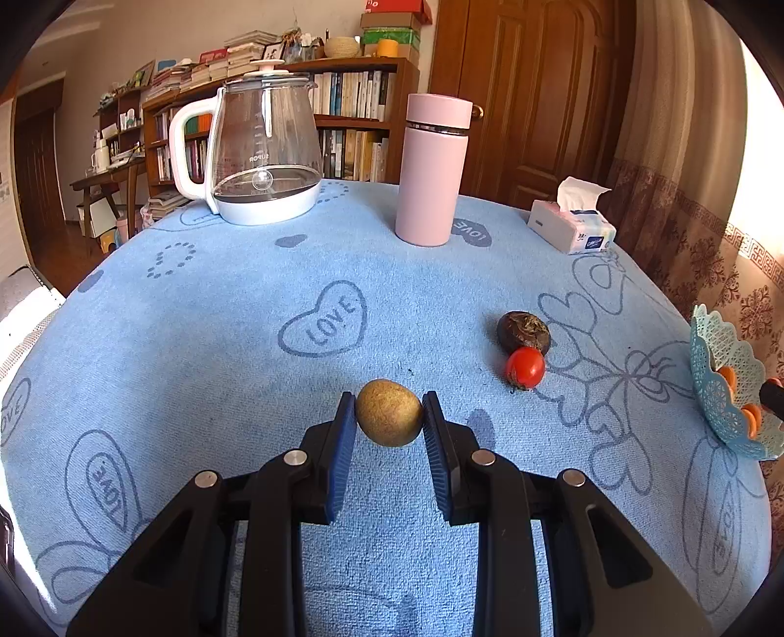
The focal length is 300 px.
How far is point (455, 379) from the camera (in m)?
0.183
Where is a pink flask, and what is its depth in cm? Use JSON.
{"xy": [431, 172], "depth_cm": 26.4}
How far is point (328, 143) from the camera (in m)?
1.050
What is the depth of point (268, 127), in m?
0.275
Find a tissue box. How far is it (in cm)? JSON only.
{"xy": [573, 231], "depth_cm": 33.2}
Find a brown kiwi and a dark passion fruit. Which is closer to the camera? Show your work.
Brown kiwi: at (388, 413), depth: about 10.6 cm
Dark passion fruit: at (523, 332), depth: about 19.6 cm
Depths: 10.6 < 19.6
Closer to the camera: brown kiwi
